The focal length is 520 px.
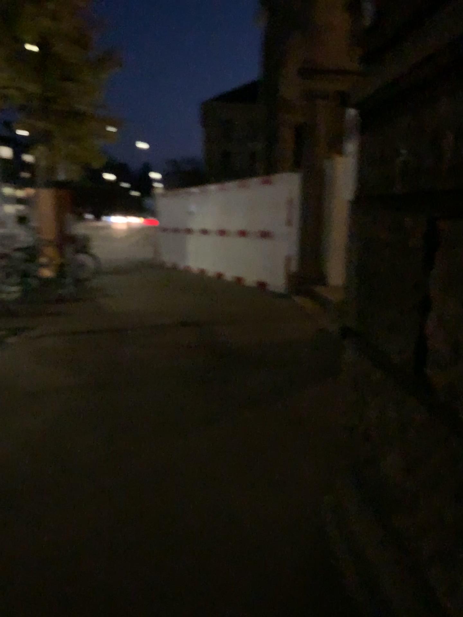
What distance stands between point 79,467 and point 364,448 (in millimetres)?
1671

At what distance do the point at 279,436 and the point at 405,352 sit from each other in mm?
1885

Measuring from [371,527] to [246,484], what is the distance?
0.97 meters

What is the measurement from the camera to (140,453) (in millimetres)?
3047

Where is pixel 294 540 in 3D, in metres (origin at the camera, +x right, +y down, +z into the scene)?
(0.27, 1.01, 2.21)

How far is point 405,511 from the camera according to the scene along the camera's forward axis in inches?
60.1

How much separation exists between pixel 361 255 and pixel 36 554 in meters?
1.78

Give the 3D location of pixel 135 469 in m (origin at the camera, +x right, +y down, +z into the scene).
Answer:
(-0.52, 0.92, 2.84)

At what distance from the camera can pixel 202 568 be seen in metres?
2.04

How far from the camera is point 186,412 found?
3.69m

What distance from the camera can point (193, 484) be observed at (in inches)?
106

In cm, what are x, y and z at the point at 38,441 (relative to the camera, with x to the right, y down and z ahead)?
(-119, 86, 322)

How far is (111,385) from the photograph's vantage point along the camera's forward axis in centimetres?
427

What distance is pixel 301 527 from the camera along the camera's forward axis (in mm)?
2301

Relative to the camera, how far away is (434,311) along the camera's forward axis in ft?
4.46

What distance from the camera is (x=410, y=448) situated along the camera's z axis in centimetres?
150

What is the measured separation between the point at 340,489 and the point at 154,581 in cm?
85
